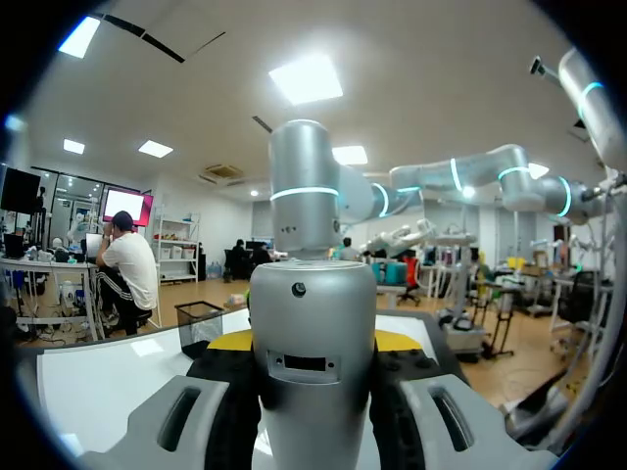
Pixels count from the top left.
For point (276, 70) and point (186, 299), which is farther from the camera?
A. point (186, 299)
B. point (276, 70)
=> A
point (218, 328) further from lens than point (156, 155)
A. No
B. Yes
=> A
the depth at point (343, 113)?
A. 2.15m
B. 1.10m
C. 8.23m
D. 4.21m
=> A
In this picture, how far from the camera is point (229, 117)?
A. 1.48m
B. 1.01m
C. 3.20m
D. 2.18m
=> D
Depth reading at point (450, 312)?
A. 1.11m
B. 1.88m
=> B
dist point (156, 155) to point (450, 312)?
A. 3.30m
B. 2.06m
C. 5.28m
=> C
